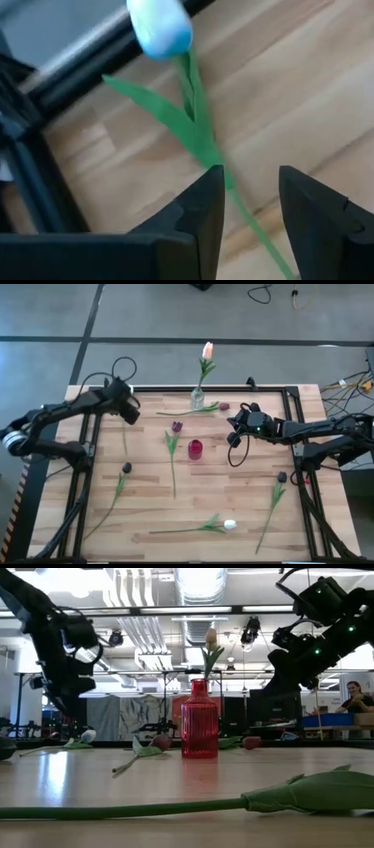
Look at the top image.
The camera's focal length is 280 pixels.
gap fingertips the white tulip @ column 159, row 27: 10.2cm
